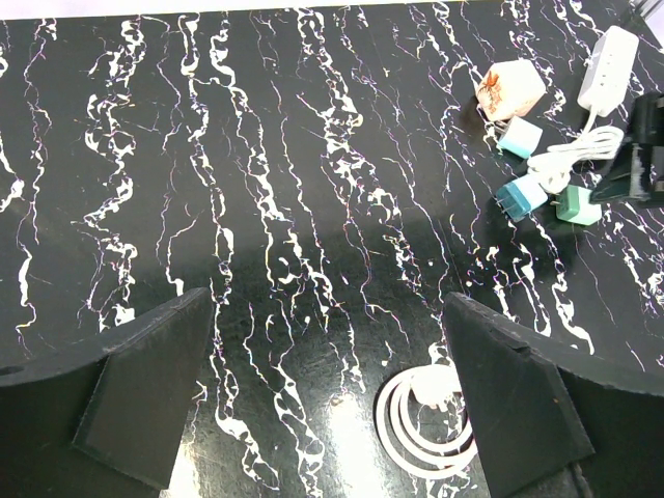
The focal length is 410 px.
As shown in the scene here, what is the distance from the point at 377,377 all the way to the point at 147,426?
331mm

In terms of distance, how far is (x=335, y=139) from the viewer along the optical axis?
19.83 inches

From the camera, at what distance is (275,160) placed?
1.572 feet

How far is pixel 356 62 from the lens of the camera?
0.556 m

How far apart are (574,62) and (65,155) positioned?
723mm

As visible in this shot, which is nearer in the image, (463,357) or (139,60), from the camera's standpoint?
(463,357)

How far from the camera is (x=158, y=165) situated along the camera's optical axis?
45.3 centimetres

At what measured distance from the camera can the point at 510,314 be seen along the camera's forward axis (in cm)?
45.4

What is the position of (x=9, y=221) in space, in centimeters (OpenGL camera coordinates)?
(-32.8, 3.2, -40.6)

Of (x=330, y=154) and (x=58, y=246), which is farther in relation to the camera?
(x=330, y=154)

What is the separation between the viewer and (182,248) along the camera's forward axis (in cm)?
42.3

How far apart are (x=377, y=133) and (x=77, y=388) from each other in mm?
491

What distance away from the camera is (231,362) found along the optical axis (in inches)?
15.36

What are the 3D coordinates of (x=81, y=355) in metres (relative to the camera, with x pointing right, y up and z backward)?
(-0.053, -0.022, -0.084)

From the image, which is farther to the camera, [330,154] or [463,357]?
[330,154]

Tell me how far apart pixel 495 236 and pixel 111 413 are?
18.71 inches

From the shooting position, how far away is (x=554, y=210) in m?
0.516
